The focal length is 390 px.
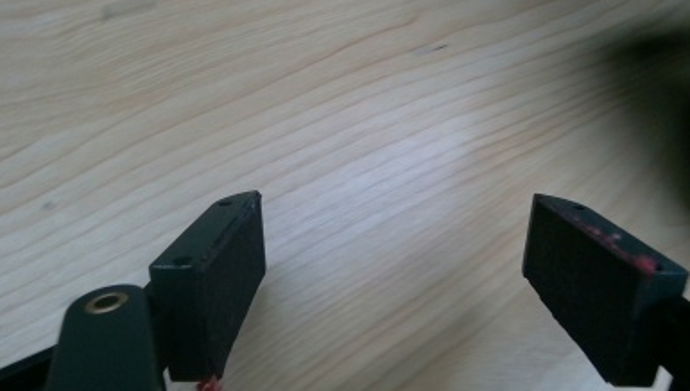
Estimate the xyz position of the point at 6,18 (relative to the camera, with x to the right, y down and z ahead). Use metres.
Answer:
(-0.129, -0.067, 0.152)

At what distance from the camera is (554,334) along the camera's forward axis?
112 millimetres

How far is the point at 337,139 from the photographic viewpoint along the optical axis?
14.0 cm

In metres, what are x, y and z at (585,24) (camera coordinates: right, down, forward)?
(0.122, -0.087, 0.191)

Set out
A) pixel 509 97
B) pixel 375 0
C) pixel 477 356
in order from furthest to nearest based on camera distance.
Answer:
pixel 375 0
pixel 509 97
pixel 477 356

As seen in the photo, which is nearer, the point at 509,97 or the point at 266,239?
the point at 266,239

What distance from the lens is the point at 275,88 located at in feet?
0.488

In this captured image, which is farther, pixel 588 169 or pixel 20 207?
pixel 588 169

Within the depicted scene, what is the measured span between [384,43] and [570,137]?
86 millimetres

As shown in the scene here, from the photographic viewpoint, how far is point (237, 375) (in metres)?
0.099

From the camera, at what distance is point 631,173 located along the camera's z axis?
0.145 meters

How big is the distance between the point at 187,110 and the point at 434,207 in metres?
0.093

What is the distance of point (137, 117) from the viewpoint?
13.6cm

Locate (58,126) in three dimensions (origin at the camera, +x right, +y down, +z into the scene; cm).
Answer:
(-9.5, -2.3, 13.1)

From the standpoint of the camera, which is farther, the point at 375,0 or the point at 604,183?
the point at 375,0

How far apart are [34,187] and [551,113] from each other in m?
0.185

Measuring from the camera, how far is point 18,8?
156mm

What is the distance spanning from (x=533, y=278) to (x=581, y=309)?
0.017 metres

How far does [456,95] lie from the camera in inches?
6.17

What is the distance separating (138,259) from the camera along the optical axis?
112mm

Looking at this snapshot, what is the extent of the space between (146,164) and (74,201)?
23 millimetres

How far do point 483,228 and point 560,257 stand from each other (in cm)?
5.1

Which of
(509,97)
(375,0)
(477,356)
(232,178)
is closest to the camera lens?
(477,356)
